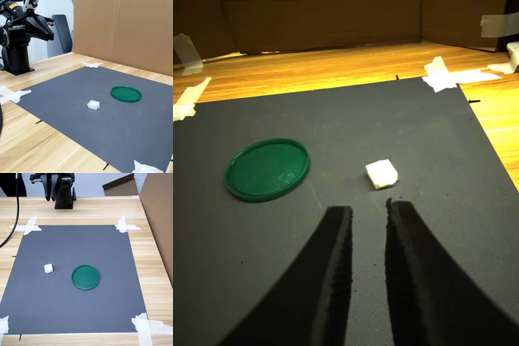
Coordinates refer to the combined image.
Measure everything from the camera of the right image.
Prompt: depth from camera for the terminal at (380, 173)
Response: 35.3cm

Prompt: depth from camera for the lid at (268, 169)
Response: 38.8cm

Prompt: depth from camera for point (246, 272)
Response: 31.3cm

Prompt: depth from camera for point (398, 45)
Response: 55.6cm

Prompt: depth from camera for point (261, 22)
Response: 58.0cm

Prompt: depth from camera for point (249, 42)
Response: 59.9cm

